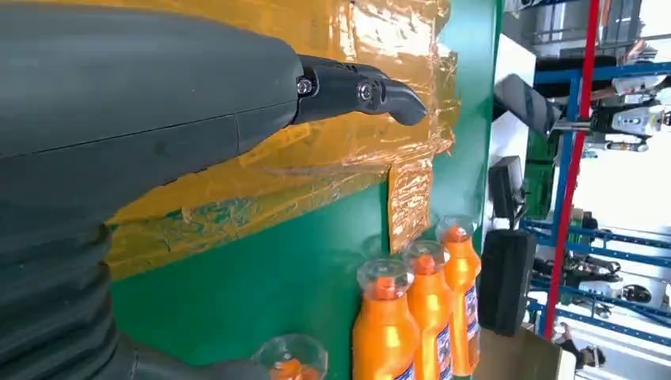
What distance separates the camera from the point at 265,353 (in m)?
0.29

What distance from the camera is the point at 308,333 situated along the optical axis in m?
0.34

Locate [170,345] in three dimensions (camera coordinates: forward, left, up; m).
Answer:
(0.224, 0.114, -0.103)

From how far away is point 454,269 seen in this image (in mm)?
514

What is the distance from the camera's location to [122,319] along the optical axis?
19.6 cm

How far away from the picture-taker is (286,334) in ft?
1.01

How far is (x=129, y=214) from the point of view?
0.620 ft

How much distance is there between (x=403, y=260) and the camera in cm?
45.8

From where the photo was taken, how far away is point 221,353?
0.848 ft

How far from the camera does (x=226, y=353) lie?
26.2cm

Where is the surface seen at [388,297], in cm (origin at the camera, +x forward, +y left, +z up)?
(36.2, -5.0, -11.3)
